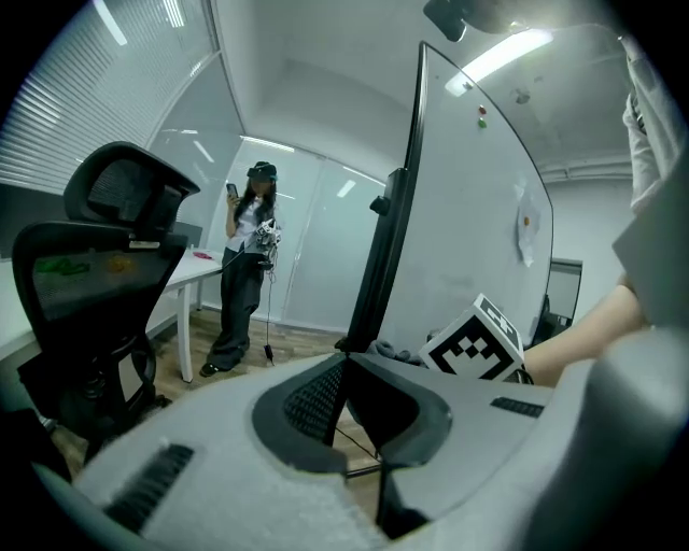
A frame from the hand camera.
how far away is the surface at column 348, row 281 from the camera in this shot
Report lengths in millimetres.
2251 mm
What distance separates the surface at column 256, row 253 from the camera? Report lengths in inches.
41.9 in
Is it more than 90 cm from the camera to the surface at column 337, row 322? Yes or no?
yes
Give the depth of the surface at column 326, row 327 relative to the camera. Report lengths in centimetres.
222.6 cm
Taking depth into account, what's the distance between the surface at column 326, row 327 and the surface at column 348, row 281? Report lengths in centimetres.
72.2 cm
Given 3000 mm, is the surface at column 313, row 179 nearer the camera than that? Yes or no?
yes
